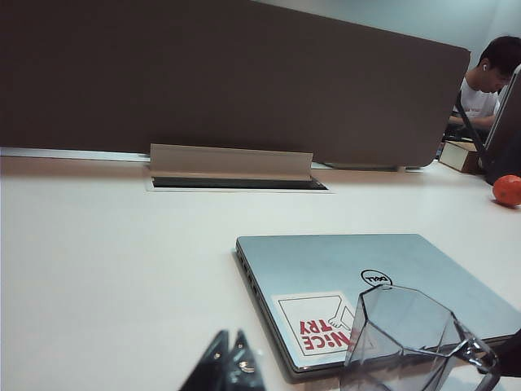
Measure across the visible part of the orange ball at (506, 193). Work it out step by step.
Physical size: about 7.7 cm
Endpoints: (506, 175), (506, 206)
Apparent size = 206 - 175 = 31 px
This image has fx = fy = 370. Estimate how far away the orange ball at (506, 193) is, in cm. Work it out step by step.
Distance from the camera = focal length * physical size / apparent size = 370 * 7.7 / 31 = 91.9 cm
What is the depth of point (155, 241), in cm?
51.0
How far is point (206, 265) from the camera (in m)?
0.479
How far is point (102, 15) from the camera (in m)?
0.631
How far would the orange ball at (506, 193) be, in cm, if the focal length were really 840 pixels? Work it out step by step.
Distance from the camera = focal length * physical size / apparent size = 840 * 7.7 / 31 = 208.6 cm
